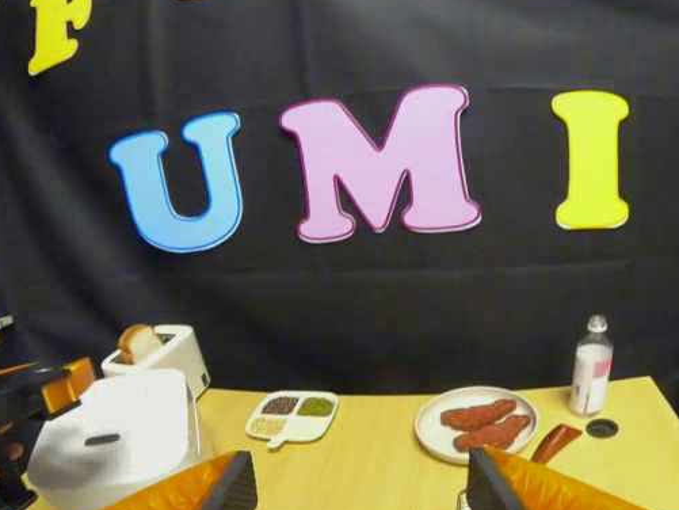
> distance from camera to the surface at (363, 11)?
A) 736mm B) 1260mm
A) 736mm
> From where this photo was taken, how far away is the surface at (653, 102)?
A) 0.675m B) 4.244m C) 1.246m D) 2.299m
A) 0.675m
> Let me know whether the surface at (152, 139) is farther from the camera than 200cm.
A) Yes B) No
B) No
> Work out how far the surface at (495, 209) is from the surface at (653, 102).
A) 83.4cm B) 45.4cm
B) 45.4cm
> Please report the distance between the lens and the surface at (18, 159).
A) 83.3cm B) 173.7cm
A) 83.3cm
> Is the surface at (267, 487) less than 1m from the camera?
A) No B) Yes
B) Yes
